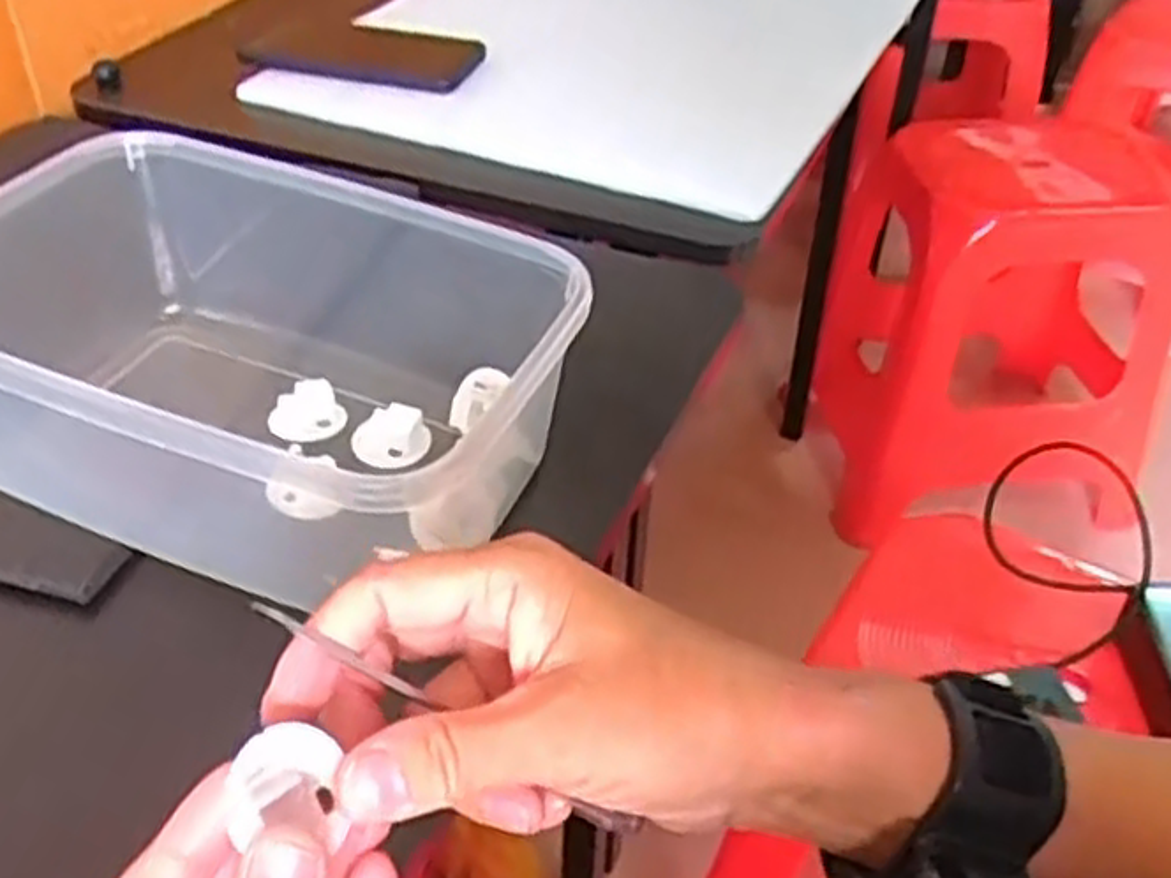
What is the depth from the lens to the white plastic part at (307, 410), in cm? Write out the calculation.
Opposite edges: (267, 418), (348, 418)
True span parallel to the image plane ≈ 3.5 cm
Apparent span = 348 - 267 = 81 px
Focal length ≈ 1140 px
Distance from the camera = focal length * true span / apparent span = 1140 * 3.5 / 81 = 49.3 cm
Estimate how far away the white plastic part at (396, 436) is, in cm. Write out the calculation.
Opposite edges: (350, 437), (431, 437)
True span parallel to the image plane ≈ 3.5 cm
Apparent span = 431 - 350 = 81 px
Distance from the camera = focal length * true span / apparent span = 1140 * 3.5 / 81 = 49.3 cm
